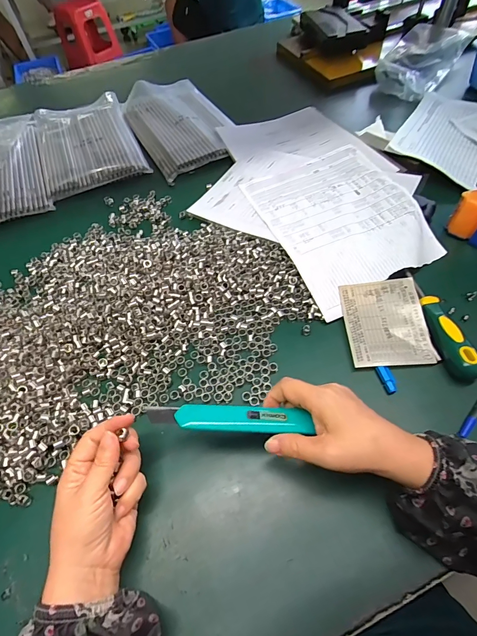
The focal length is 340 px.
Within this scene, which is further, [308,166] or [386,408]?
[308,166]

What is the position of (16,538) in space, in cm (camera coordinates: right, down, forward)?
(-20.8, 20.6, 31.6)

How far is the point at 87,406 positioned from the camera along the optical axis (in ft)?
1.225

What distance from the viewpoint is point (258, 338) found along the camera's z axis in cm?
40.7

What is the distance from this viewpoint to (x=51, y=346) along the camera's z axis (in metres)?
0.404

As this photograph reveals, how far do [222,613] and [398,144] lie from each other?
26.44 inches

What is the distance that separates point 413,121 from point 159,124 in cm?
50.0

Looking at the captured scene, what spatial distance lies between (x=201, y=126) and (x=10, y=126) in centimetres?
41.0

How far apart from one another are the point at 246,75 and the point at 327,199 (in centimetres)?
89.1

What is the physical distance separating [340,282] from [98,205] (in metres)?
0.434

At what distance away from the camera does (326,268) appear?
440 mm

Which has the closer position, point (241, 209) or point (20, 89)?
point (241, 209)

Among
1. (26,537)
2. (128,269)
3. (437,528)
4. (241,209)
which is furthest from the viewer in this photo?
(241,209)

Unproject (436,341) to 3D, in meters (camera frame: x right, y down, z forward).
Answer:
(0.225, 0.026, 0.382)

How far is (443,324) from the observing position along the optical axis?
1.255 ft

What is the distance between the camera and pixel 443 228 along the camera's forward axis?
0.496 meters

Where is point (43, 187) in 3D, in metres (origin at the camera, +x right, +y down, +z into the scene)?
(-0.352, -0.234, 0.608)

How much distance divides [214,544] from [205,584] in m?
0.030

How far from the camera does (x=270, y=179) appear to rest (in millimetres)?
563

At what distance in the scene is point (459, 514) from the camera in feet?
0.813

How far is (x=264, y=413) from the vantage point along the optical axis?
0.986 feet

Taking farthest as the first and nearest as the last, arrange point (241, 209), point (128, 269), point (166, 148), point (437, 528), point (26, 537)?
1. point (166, 148)
2. point (241, 209)
3. point (128, 269)
4. point (26, 537)
5. point (437, 528)
